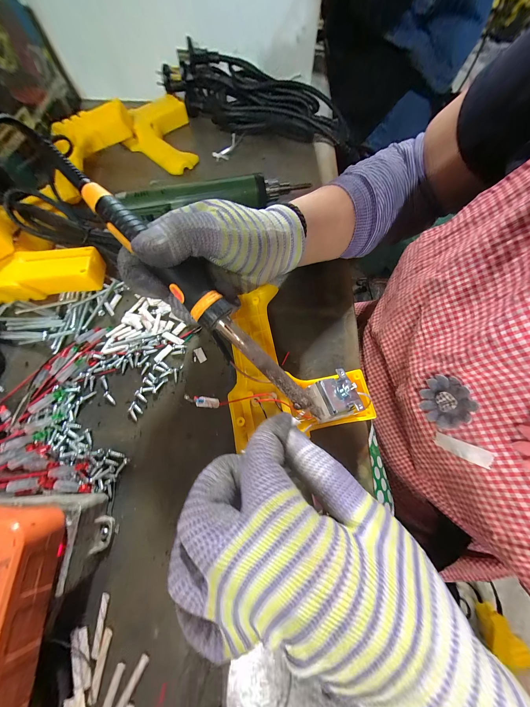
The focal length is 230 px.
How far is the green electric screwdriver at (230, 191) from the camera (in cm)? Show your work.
Opposite edges: (124, 206), (310, 183)
Actual size across the line of sight ≈ 24.4 cm
Size in pixels = √((310 - 124)² + (206 - 183)²) = 187 px
Distance = focal length × actual size / size in pixels = 230 × 24.4 / 187 = 30.0 cm
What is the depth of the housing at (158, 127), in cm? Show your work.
Opposite edges: (170, 95), (170, 174)
Actual size across the line of sight ≈ 13.0 cm
Size in pixels = 174 - 95 = 79 px
Distance = focal length × actual size / size in pixels = 230 × 13.0 / 79 = 37.8 cm
